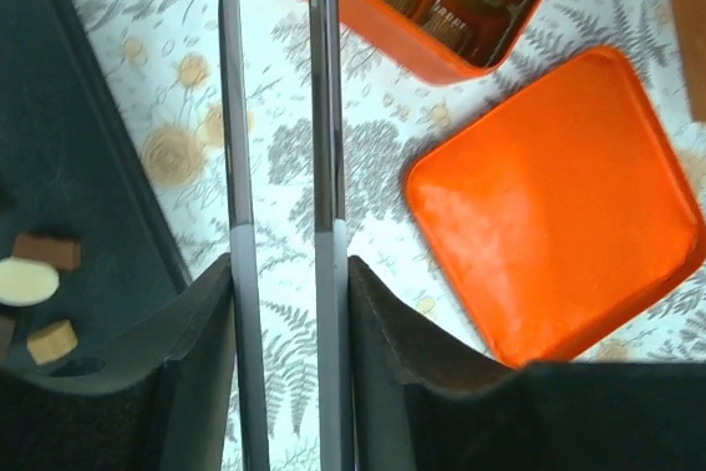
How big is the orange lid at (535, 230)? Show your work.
Physical size ≈ 19.2 cm
Edge pixels: (450, 283), (671, 147)
Apparent size = √((671 - 450)² + (283 - 147)²) = 259 px
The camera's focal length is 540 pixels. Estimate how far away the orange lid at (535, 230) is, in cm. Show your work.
Distance = focal length × physical size / apparent size = 540 × 19.2 / 259 = 40.0 cm
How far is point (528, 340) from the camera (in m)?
0.385
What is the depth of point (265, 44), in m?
0.339
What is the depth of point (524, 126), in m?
0.368
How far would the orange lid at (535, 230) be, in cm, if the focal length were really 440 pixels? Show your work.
Distance = focal length × physical size / apparent size = 440 × 19.2 / 259 = 32.6 cm
